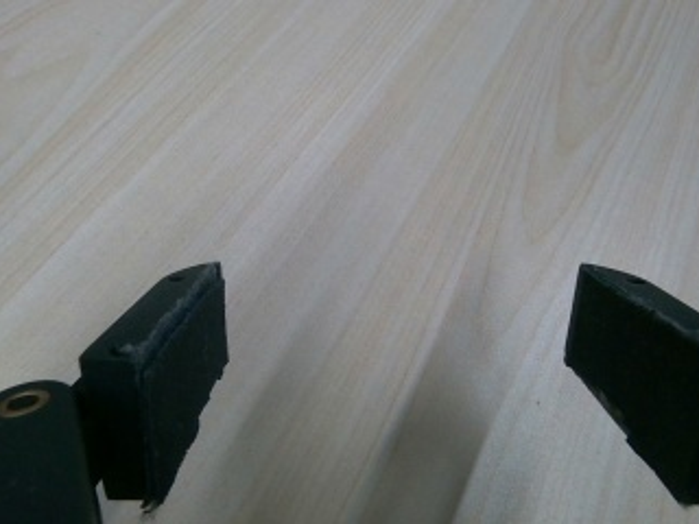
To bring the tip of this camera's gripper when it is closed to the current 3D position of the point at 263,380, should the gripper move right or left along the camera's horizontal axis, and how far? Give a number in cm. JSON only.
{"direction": "left", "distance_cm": 3.4}

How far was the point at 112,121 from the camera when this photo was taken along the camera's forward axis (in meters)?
0.159

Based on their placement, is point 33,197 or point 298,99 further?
point 298,99

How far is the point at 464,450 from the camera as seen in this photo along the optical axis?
0.122 m

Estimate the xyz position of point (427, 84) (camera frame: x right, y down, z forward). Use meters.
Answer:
(0.029, -0.067, 0.177)

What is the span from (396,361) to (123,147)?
11.0 centimetres

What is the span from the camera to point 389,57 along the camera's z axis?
18.2cm

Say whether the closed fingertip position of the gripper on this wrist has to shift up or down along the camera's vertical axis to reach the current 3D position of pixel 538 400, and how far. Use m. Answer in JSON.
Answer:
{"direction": "down", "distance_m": 0.030}

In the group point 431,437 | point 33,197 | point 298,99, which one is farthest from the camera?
point 298,99

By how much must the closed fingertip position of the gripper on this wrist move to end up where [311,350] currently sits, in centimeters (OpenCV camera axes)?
(-2.2, 1.7, 1.7)

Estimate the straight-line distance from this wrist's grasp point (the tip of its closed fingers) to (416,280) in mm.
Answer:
30

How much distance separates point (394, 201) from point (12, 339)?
114 millimetres

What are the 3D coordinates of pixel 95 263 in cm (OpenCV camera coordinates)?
(-7.3, 0.0, 13.6)

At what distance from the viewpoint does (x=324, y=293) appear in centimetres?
13.8

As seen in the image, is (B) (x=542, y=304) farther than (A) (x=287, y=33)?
No

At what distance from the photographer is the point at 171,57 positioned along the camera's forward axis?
0.173 metres

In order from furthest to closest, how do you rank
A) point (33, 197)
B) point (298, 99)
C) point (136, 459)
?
point (298, 99), point (33, 197), point (136, 459)

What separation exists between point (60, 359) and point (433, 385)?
9.9cm

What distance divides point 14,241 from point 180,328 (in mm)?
95

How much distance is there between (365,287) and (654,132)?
129 millimetres

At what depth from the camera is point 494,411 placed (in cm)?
12.7

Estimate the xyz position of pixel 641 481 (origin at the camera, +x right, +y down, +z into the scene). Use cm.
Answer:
(7.6, 5.7, 12.1)

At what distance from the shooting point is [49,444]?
0.057 metres

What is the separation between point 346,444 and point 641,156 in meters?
0.146

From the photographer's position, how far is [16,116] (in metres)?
0.156

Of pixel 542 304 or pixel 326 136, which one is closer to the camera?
pixel 542 304

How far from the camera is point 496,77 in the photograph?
18.2 centimetres
